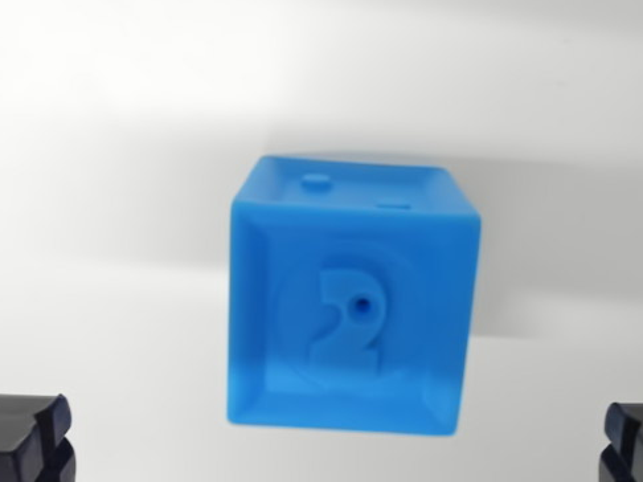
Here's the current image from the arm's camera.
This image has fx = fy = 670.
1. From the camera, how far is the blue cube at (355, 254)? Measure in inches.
approx. 5.7in
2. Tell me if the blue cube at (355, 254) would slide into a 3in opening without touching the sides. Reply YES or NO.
YES
